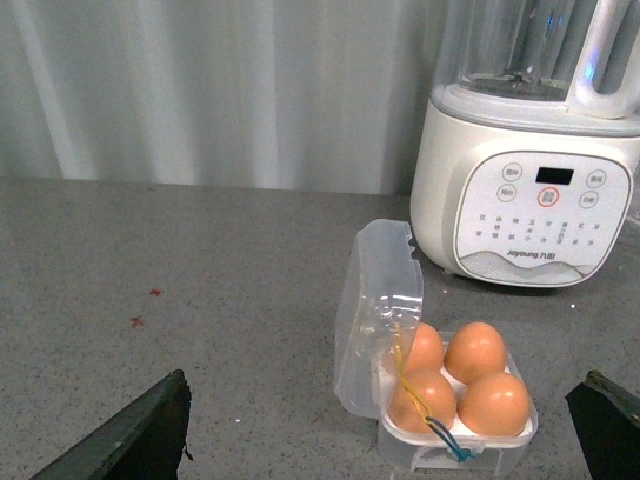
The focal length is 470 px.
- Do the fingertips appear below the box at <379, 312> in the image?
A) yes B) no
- A) yes
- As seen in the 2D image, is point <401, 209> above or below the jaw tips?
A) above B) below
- A) above
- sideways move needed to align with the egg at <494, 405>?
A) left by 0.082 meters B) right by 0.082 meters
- B) right by 0.082 meters
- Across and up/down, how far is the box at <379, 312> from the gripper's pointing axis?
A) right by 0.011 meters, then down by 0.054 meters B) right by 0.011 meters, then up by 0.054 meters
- A) right by 0.011 meters, then down by 0.054 meters
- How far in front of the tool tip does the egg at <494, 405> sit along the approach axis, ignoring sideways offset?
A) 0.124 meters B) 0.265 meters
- A) 0.124 meters
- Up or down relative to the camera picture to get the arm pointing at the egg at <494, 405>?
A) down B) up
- A) down
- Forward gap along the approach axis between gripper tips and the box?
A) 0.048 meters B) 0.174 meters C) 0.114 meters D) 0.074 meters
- C) 0.114 meters
